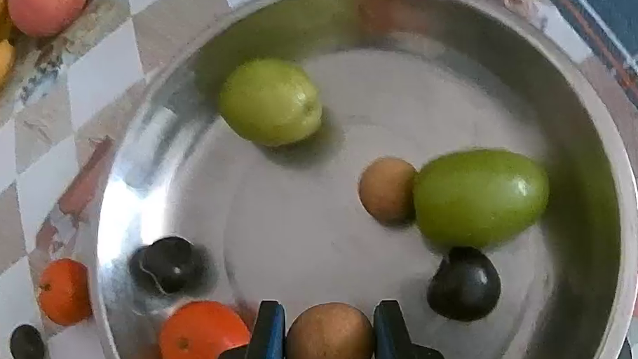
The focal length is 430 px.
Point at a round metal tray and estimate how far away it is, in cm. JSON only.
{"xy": [417, 68], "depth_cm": 18.9}
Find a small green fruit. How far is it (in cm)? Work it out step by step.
Pixel: (269, 102)
Edges: (258, 59), (279, 146)
Size in pixels = √((279 − 258)² + (146 − 59)²) = 89 px
True size ≈ 3.9 cm
Depth = focal length × true size ÷ size in pixels = 430 × 3.9 ÷ 89 = 18.8 cm
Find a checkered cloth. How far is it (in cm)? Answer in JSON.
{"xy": [4, 200], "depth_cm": 26.0}
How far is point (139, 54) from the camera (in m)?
0.248
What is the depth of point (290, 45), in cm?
20.1
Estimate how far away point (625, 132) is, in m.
0.157
